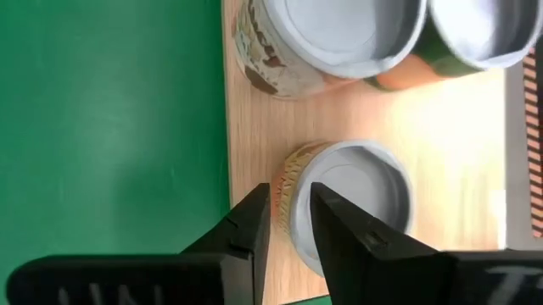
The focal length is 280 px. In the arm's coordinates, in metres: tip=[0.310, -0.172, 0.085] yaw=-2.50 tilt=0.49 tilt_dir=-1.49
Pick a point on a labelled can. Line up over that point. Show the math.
Labelled can: pixel (479, 35)
Going straight down, the gripper lands at: (289, 197)
Gap right in the image ≈ 0.080 m
Gap up in the image ≈ 0.070 m
Image right, in the arm's axes = (cos(yaw), sin(yaw)) = (cos(-2.50), sin(-2.50)) = (-0.801, -0.598)
Image up, in the arm's axes = (-sin(yaw), cos(yaw)) = (0.598, -0.801)
Move = gap right × image right + gap up × image up = 0.080 × (-0.801, -0.598) + 0.070 × (0.598, -0.801) = (-0.022, -0.104) m
Target = tip + move = (0.310, -0.172) + (-0.022, -0.104) = (0.288, -0.276) m
Distance to move = √((-0.022)² + (-0.104)²) = 0.106 m
Lined up to begin with (within 0.02 m)? 0.106 ≥ 0.02, so no
